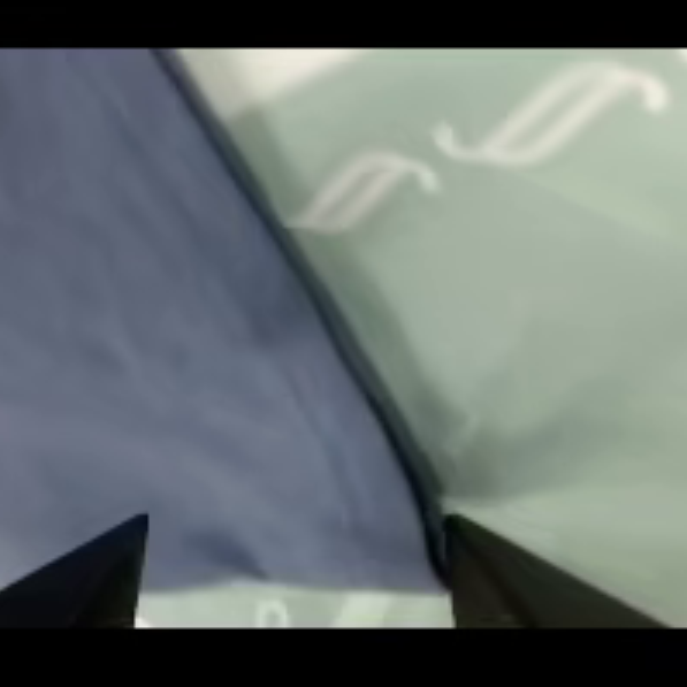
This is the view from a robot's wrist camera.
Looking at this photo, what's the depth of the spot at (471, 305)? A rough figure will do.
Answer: ~150 mm
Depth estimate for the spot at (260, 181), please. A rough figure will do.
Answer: ~151 mm
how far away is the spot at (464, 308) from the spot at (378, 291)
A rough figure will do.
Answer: ~17 mm
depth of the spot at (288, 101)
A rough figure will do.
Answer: ~140 mm
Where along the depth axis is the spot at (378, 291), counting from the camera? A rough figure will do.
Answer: ~156 mm
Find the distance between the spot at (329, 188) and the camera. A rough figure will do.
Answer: ~146 mm
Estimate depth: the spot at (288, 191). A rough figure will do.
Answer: ~150 mm
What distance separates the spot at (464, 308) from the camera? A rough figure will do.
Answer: ~151 mm
